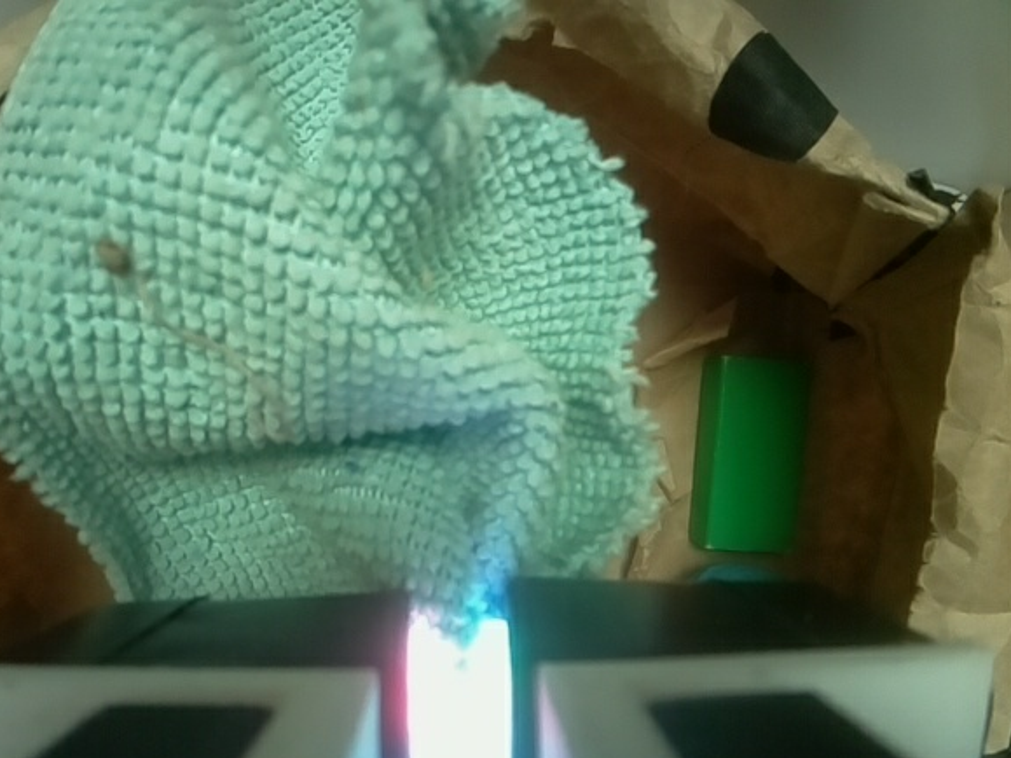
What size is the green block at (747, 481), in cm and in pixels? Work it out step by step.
True size ≈ 6.2 cm
Opposite edges: (742, 550), (757, 358)
Apparent size = √((757 − 742)² + (550 − 358)²) = 193 px
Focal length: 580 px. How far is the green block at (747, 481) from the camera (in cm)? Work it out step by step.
Distance = focal length × true size ÷ apparent size = 580 × 6.2 ÷ 193 = 18.6 cm
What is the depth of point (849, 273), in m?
0.12
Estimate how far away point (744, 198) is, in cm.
13.7
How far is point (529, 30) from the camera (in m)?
0.12
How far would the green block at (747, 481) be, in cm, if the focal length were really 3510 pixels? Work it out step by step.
Distance = focal length × true size ÷ apparent size = 3510 × 6.2 ÷ 193 = 112.8 cm
